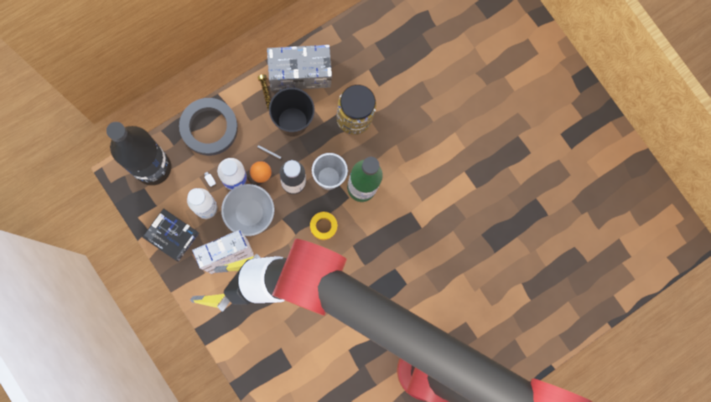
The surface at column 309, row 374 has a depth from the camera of 1.50 m.
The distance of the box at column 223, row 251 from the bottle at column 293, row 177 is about 0.19 m.
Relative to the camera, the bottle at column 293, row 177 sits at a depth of 1.42 m.
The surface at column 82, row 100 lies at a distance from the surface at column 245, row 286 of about 1.10 m.
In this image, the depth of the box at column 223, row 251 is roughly 1.35 m.
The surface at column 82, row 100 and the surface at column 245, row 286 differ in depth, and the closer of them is the surface at column 245, row 286.
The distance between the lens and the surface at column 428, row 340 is 1.06 m.
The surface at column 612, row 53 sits 1.53 m from the camera.
